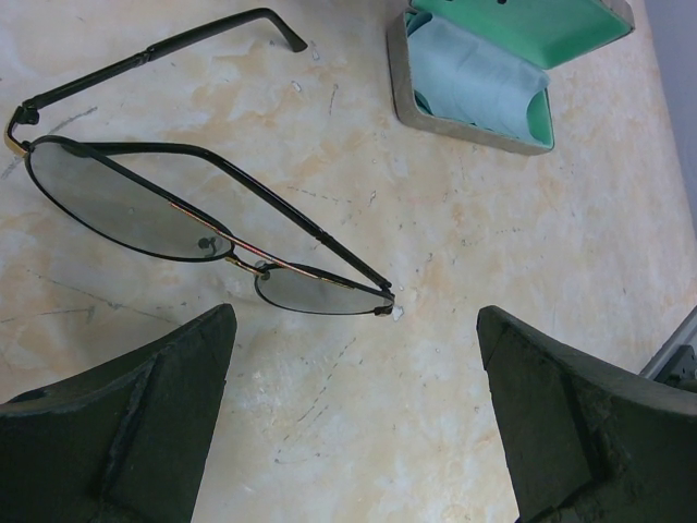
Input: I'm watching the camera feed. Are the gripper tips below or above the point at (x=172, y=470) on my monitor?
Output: above
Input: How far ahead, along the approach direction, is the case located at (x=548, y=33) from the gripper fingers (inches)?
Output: 9
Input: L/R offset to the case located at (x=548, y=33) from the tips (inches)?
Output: 5 right
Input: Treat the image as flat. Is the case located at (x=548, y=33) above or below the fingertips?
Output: above
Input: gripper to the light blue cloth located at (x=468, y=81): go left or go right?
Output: right
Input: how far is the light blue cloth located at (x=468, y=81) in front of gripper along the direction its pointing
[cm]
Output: 20
